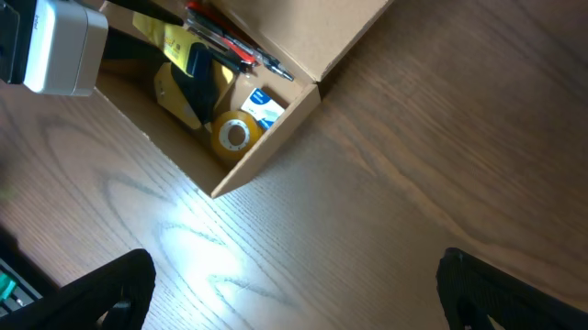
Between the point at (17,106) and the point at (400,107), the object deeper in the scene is the point at (17,106).
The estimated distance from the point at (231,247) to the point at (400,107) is 25.7 cm.
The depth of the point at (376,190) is 33.7 cm.
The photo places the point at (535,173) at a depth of 31.2 cm.
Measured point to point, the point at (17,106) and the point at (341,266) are 47.0 cm apart.
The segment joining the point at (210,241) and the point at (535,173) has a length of 37.2 cm.
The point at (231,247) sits 36.5 cm from the camera.
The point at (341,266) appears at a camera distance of 34.8 cm.
